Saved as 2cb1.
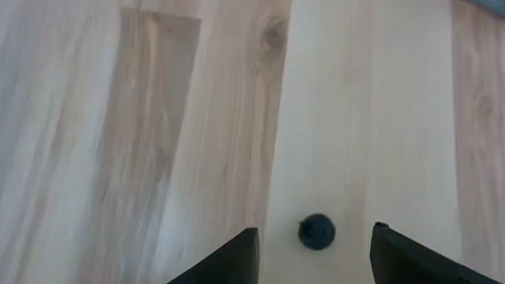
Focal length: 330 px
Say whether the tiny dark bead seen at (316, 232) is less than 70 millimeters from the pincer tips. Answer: yes
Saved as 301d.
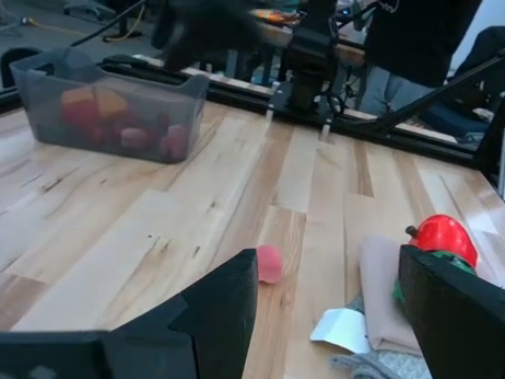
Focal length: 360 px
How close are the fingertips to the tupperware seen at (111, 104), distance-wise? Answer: roughly 373 millimeters
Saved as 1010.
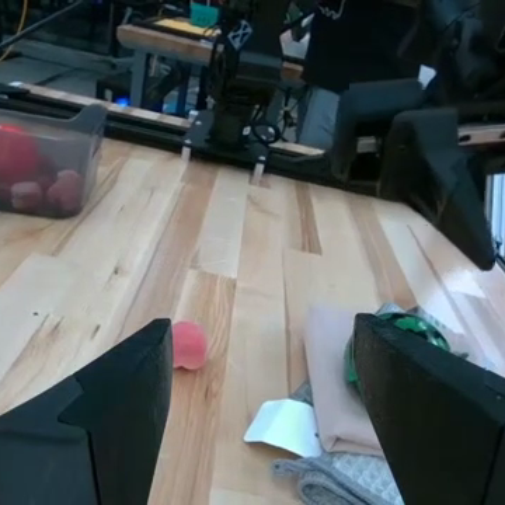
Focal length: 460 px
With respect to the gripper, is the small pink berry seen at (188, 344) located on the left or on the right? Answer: left
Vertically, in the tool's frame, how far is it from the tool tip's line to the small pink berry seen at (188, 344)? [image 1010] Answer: 99 millimeters down
